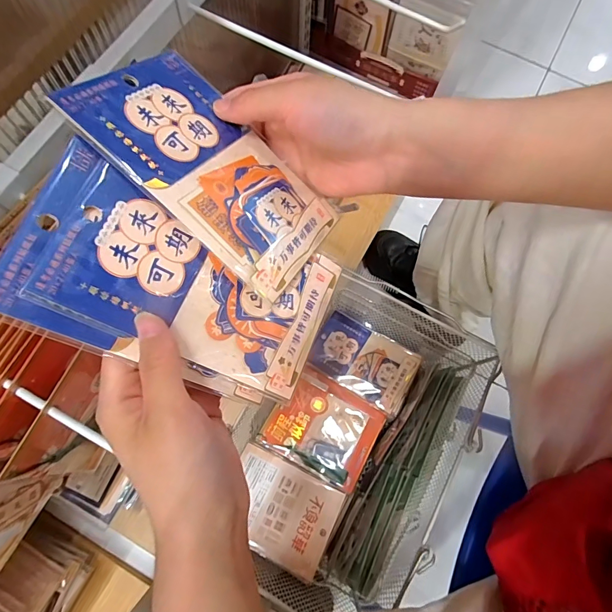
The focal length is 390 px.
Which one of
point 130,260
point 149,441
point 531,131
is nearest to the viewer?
point 149,441

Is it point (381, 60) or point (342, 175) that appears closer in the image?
point (342, 175)

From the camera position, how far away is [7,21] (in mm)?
432

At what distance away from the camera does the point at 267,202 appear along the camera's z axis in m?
0.221

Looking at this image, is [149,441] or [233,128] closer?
[149,441]

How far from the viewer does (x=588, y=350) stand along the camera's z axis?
313mm

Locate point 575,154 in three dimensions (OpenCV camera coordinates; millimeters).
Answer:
(154, -87, 223)

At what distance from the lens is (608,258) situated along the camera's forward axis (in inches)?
11.54

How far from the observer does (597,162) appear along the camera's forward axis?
22.8 cm

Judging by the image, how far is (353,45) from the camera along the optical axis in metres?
0.726

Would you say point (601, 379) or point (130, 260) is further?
point (601, 379)

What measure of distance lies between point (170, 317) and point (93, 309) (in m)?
0.035

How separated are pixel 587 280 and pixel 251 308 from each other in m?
0.266

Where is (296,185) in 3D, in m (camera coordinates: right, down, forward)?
(-0.006, -0.077, 0.250)

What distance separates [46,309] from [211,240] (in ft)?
0.265

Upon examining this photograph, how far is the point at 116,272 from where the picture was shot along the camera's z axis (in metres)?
0.190

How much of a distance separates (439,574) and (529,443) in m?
0.359

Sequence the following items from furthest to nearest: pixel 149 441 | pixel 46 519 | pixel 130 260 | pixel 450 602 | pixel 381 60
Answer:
pixel 381 60 → pixel 46 519 → pixel 450 602 → pixel 130 260 → pixel 149 441

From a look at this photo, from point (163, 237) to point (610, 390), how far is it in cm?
34.7

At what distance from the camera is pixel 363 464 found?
49.9 centimetres

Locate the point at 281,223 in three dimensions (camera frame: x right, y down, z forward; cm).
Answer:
(-1.4, -4.7, 22.2)

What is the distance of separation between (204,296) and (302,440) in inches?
13.71

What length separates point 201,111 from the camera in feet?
0.743
